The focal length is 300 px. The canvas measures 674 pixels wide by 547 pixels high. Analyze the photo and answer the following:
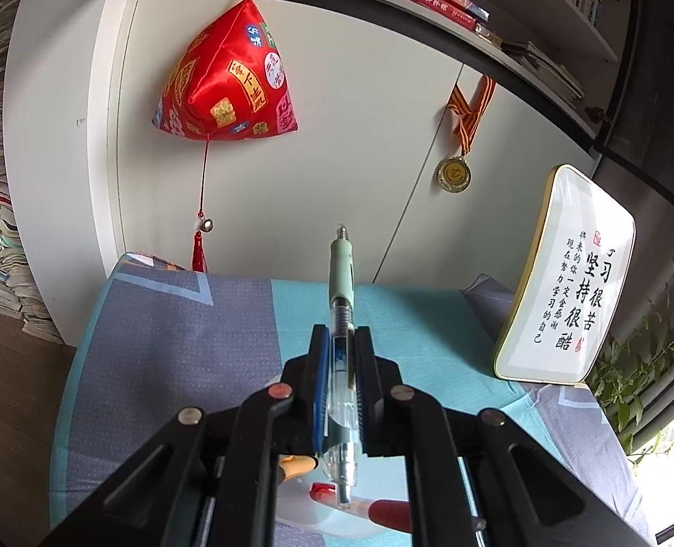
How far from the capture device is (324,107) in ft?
1.25

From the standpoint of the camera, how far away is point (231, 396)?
0.625 ft

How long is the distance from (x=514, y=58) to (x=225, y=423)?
0.82 meters

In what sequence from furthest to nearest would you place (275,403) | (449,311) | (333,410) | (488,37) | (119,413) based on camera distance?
1. (488,37)
2. (449,311)
3. (119,413)
4. (333,410)
5. (275,403)

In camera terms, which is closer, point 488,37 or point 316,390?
point 316,390

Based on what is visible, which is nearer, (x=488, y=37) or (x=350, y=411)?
(x=350, y=411)

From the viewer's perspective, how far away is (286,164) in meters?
0.43

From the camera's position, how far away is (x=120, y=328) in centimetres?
19.4

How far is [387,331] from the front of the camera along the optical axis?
0.29 m

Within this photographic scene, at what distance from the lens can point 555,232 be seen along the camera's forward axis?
237 mm

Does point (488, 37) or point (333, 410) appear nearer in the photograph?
point (333, 410)

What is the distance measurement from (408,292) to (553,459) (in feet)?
1.01

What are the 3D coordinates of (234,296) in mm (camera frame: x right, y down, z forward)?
(-98, 22, 269)

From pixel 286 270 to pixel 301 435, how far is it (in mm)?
500

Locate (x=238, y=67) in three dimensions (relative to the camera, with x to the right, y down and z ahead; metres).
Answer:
(-0.097, -0.199, 0.223)

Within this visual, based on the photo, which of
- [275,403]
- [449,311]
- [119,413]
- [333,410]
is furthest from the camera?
[449,311]

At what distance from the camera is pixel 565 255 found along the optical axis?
0.24m

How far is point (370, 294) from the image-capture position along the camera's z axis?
328 millimetres

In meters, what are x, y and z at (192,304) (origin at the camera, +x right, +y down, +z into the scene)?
(-0.131, 0.029, 0.243)

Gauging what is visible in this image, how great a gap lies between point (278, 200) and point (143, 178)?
0.779 feet

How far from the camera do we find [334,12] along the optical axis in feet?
0.94

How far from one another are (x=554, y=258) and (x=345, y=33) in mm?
392

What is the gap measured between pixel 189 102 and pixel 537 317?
0.39m
